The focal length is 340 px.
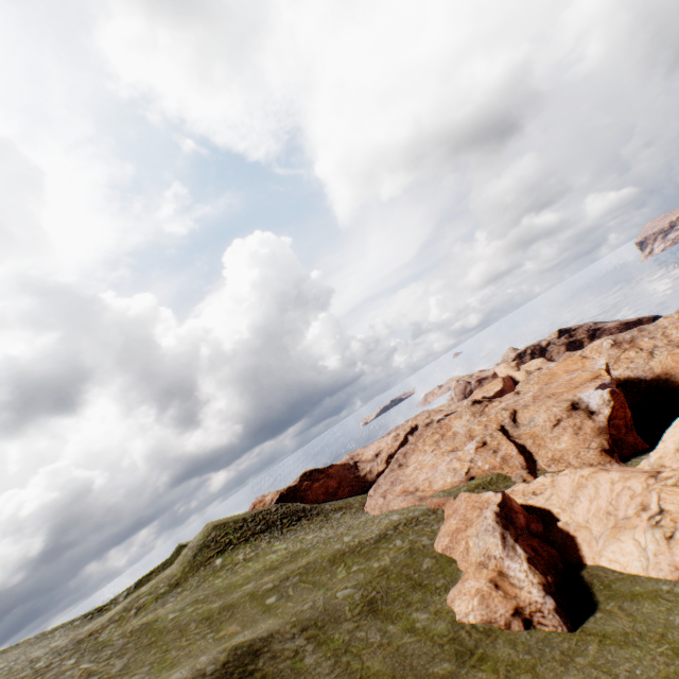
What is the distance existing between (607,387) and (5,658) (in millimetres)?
80658

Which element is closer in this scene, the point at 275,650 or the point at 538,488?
the point at 275,650

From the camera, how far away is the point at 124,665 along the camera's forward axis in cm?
2016

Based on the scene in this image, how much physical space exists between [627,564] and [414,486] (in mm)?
28683

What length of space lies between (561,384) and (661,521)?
36410mm

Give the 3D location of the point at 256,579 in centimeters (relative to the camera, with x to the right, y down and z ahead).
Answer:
(-711, 2052, 2898)

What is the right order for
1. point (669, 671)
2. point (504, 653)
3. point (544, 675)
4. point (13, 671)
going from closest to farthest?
point (669, 671) → point (544, 675) → point (504, 653) → point (13, 671)

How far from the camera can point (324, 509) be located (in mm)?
48812

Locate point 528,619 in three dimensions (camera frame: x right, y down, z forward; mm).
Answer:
(7844, 11580, 14062)

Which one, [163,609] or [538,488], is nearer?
[538,488]

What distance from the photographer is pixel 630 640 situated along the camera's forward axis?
11500 mm

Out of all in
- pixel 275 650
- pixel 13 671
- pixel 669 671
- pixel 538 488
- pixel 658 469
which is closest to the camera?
pixel 669 671

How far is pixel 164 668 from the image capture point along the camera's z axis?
61.0ft

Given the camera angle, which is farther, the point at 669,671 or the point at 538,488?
the point at 538,488

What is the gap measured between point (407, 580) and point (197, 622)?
595 inches

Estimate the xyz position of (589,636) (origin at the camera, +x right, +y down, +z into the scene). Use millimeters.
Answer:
(9147, 10857, 12430)

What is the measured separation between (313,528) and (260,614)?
831 inches

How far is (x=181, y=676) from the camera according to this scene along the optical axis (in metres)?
14.6

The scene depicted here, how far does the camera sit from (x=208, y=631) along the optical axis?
70.9ft

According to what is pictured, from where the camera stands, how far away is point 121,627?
116 ft

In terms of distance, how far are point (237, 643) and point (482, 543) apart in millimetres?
13896

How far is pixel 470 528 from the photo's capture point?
2275 cm

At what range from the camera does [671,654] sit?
1034cm
